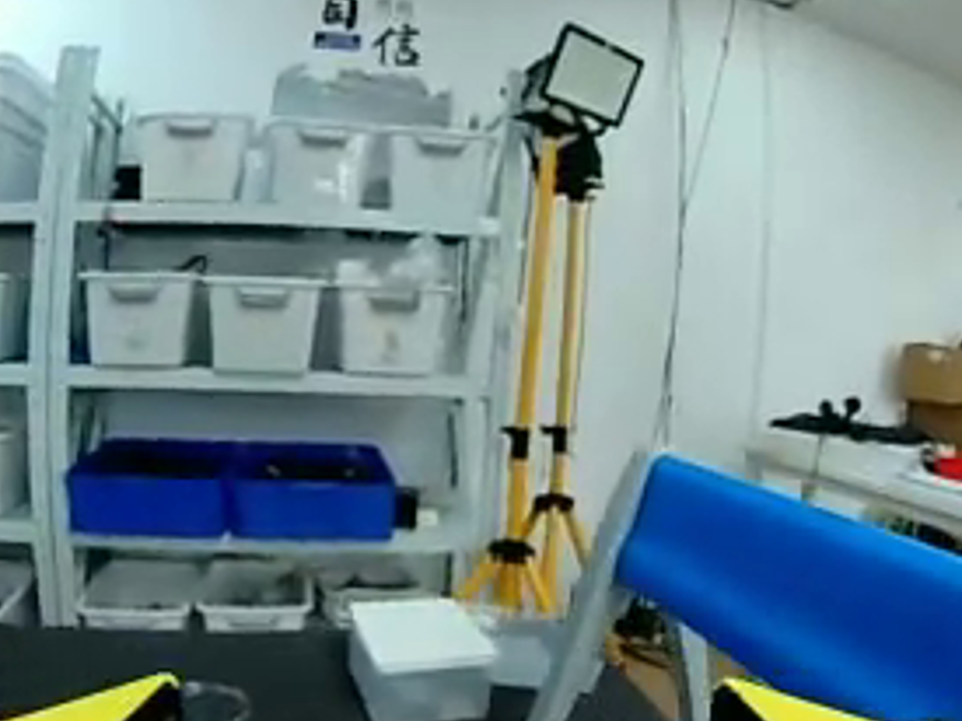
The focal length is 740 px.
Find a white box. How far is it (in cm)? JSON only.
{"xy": [264, 313], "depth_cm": 170.3}
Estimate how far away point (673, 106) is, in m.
2.538
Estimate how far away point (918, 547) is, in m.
0.206
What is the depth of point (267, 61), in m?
2.175
